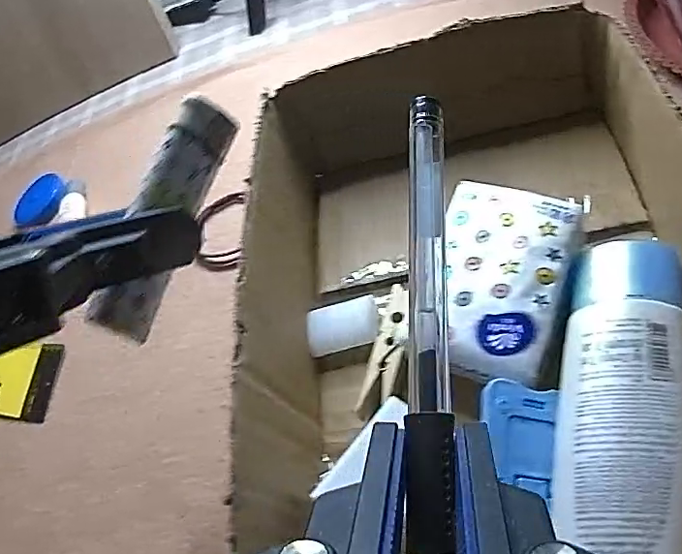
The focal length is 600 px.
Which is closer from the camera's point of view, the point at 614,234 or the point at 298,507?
the point at 298,507

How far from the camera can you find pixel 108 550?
250 millimetres

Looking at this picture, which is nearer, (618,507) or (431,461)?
(431,461)

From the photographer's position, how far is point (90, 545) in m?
0.26

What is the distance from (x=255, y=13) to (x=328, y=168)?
8.50 inches

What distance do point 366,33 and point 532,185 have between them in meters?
0.20

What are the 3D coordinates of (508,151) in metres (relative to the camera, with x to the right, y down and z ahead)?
(0.082, -0.063, 0.284)

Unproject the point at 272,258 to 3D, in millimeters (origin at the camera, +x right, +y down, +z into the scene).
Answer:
(-28, -8, 246)

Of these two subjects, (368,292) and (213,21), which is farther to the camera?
(213,21)

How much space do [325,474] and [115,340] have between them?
0.527ft

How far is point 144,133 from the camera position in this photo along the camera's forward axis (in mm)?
429

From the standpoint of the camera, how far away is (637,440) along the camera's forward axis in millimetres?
160

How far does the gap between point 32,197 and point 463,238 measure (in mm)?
357

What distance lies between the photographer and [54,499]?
0.28 m

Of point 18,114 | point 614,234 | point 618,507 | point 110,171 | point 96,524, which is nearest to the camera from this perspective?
point 618,507

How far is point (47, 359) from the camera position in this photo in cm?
33.5

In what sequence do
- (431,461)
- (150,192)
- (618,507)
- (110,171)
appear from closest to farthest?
(431,461) < (618,507) < (150,192) < (110,171)

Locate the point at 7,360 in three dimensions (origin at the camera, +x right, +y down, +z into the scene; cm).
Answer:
(-22.3, 5.3, 35.0)

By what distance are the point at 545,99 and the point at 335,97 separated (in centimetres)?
10.5

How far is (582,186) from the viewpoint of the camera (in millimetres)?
255

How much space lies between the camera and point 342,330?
254 mm

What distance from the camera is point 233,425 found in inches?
7.29

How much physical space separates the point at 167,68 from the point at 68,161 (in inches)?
4.61
